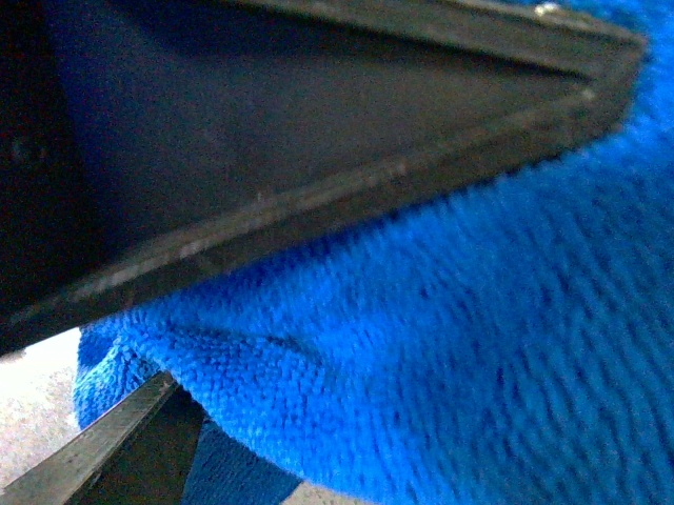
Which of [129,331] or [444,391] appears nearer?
[444,391]

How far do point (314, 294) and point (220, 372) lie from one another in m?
0.02

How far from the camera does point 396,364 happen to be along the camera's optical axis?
6.3 cm

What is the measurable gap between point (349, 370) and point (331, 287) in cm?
1.3

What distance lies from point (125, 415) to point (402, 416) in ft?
0.15

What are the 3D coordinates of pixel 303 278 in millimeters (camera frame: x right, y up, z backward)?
(-5, -3, -66)

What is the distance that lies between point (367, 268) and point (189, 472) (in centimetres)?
6.3

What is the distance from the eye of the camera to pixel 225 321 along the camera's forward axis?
74mm

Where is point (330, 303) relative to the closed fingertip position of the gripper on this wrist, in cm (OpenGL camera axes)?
(-0.9, 1.5, 3.5)

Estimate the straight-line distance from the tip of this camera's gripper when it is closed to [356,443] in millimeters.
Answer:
36

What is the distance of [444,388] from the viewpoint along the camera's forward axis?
0.06 meters

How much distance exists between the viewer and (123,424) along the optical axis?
70 mm

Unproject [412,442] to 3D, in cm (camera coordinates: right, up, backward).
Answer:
(1.1, -2.7, -6.2)

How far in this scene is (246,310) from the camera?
71 millimetres

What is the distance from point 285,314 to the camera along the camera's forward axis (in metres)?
0.07

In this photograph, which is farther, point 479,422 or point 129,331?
point 129,331

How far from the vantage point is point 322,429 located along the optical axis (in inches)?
2.63

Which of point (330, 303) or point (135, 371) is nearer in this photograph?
point (330, 303)

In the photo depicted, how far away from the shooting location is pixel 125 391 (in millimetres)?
94

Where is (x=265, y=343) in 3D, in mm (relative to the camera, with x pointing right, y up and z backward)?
(-12, -15, -71)

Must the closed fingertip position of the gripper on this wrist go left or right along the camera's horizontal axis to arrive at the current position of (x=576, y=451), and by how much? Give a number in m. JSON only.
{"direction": "right", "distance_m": 0.025}

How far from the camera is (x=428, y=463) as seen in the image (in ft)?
0.20
